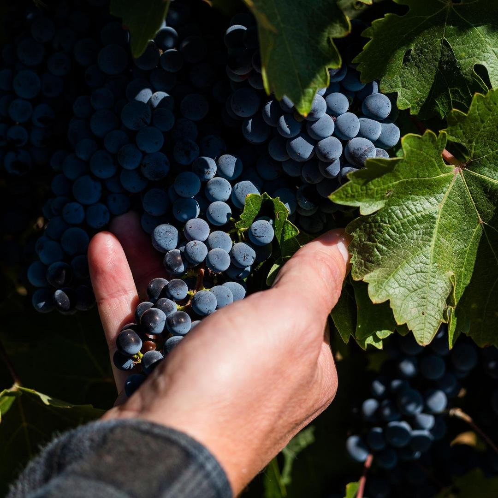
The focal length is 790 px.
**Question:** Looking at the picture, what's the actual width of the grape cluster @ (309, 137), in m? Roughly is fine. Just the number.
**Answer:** 0.08

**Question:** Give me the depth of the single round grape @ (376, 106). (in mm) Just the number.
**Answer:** 357

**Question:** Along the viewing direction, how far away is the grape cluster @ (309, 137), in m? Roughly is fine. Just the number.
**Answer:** 0.36

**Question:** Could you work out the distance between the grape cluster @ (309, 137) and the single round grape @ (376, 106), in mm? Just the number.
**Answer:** 33

